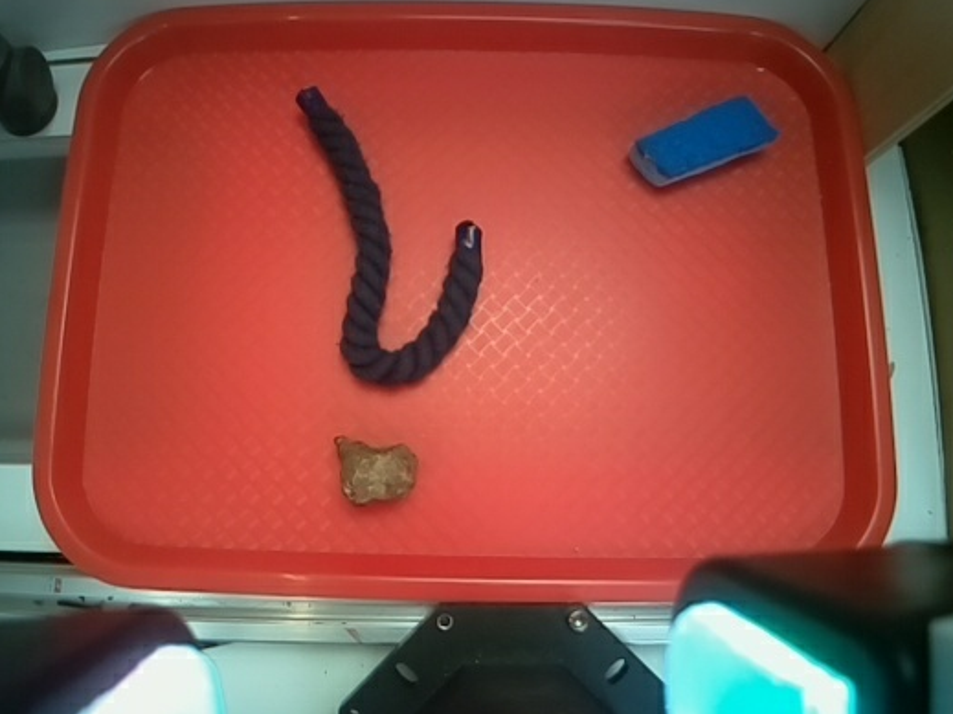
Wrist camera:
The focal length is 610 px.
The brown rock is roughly 3.4 centimeters across.
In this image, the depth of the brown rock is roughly 27.4 centimeters.
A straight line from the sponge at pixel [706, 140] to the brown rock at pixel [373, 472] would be 23.4 centimeters long.
